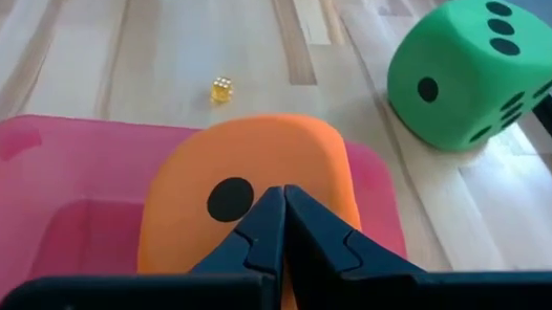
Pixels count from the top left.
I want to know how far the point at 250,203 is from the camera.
0.115 m

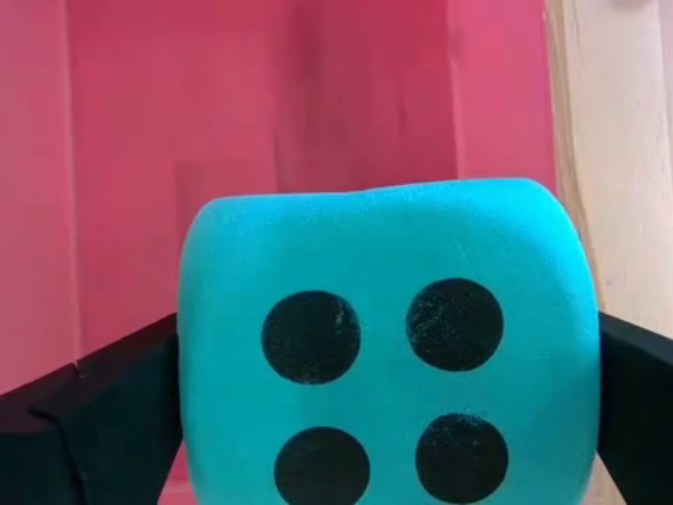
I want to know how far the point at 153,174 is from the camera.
0.196 m

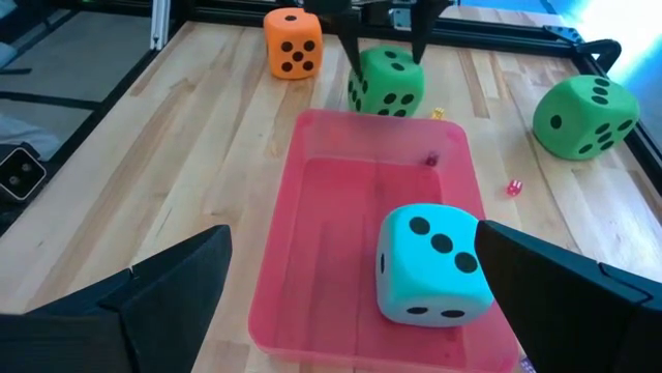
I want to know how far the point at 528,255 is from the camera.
0.083 m

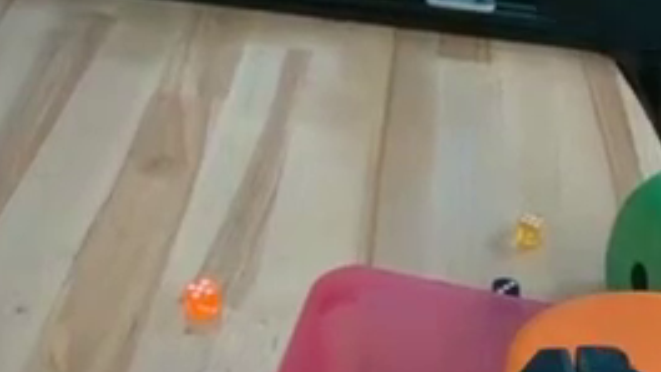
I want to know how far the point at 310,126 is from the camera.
0.518 m

